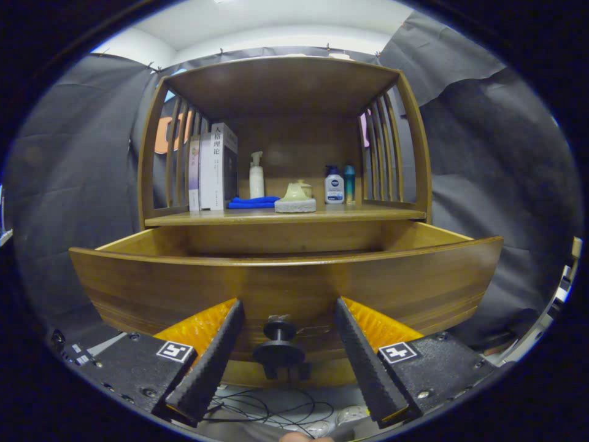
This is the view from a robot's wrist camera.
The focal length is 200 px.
**Question:** How far is the drawer knob near [279, 347] from me, looking through this camera (m)?
**Answer:** 0.097 m

**Question:** How much greater is the camera distance to the point at [364, 186] than to the point at [174, 217] (m)?
**Answer:** 0.296 m

**Question:** Estimate the real-world distance between the drawer knob near [279, 347] and the point at [343, 274]. Answer in m.
**Answer:** 0.075 m

**Question:** How far away from the viewer does the point at [448, 278] sit (m)?
**Answer:** 0.146 m

